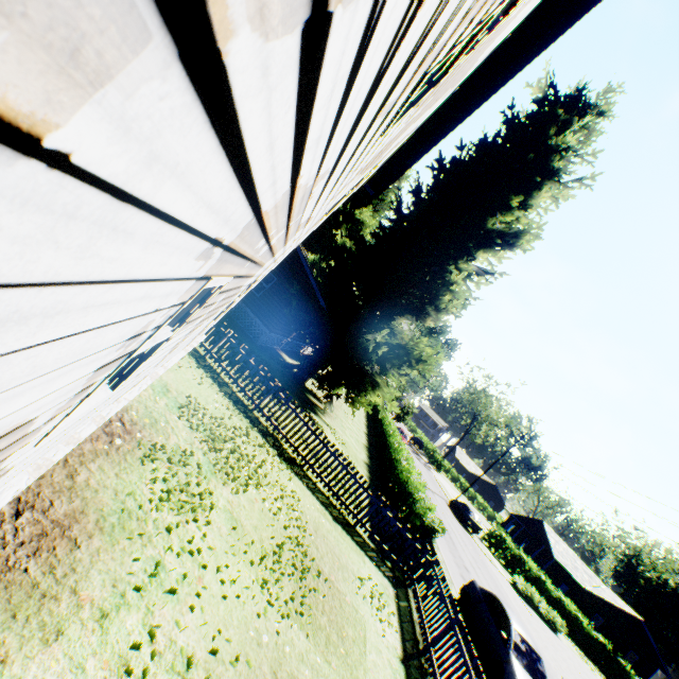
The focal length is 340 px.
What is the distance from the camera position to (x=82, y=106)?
1.29 ft

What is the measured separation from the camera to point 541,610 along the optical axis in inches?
1102

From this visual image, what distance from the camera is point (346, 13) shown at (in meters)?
0.70

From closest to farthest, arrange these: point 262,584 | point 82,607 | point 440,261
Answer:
point 82,607, point 262,584, point 440,261

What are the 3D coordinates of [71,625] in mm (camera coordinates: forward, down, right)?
(3320, 2796, -2620)

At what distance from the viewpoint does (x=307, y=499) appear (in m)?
9.68

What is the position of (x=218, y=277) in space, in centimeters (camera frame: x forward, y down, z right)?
(241, -44, -86)

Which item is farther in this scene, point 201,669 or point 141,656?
point 201,669

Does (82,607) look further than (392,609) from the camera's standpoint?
No

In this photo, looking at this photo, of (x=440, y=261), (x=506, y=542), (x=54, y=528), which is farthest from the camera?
(x=506, y=542)

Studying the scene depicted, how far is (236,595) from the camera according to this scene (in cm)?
514

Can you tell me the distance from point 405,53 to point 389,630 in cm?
1032

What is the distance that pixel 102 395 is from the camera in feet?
9.86

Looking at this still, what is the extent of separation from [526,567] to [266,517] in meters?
40.9

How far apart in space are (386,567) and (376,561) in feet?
2.09

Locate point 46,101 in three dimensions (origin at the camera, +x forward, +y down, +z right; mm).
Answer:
(354, -249, -306)

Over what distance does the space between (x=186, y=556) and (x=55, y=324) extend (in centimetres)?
545

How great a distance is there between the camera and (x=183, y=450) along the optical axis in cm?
674

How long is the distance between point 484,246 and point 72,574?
20.7 m

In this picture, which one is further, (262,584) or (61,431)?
(262,584)

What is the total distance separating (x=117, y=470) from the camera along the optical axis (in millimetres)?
5152

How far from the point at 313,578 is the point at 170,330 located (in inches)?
256

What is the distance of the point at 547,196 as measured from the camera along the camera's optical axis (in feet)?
63.6
